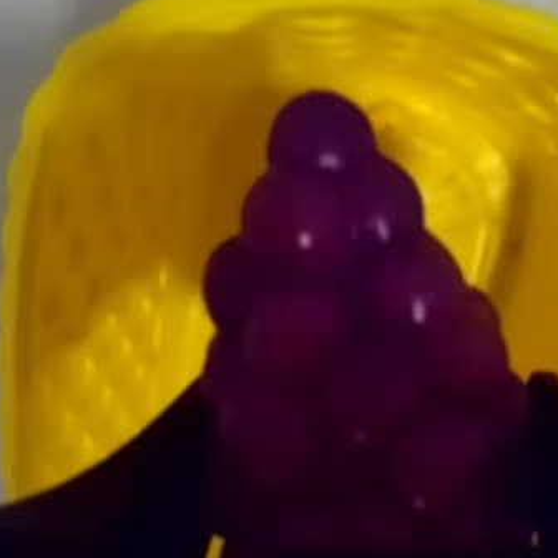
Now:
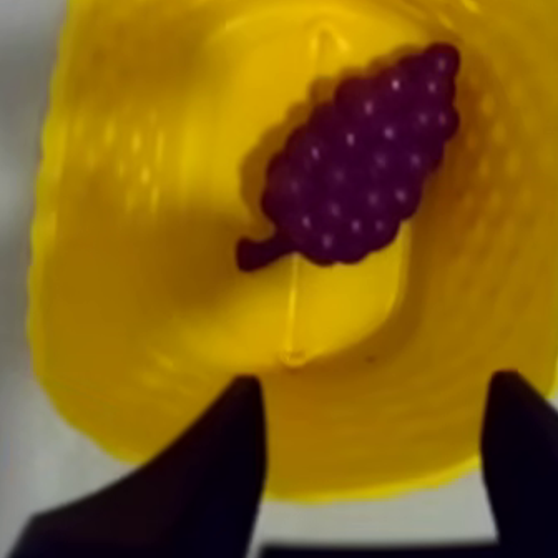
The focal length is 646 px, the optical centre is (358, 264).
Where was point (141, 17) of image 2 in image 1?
[134, 133]
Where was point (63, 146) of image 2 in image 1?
[30, 354]
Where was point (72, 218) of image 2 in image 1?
[51, 417]
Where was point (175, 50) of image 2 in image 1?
[187, 144]
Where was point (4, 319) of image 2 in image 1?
out of view
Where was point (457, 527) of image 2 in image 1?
out of view
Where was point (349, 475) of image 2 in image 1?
out of view
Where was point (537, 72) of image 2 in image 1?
out of view
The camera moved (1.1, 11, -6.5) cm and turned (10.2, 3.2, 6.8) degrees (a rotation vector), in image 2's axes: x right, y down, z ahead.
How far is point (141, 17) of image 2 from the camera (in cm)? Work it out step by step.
Match in image 1: (134, 133)
Lens distortion: too large to triangulate
Estimated depth: about 25.4 cm
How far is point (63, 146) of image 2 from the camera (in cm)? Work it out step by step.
Match in image 1: (30, 354)
Lens distortion: too large to triangulate
Estimated depth: about 21.7 cm
